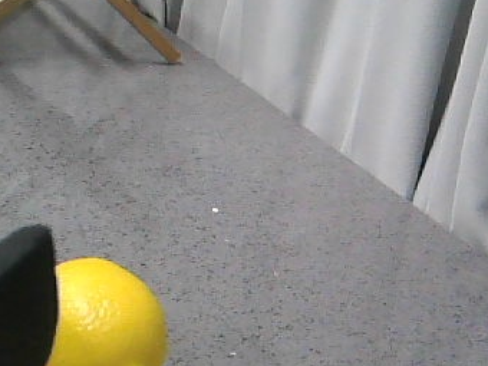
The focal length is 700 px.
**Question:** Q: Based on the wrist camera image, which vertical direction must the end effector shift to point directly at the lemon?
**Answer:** down

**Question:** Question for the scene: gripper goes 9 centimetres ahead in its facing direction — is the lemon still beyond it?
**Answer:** yep

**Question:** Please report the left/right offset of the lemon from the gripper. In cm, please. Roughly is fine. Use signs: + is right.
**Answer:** -10

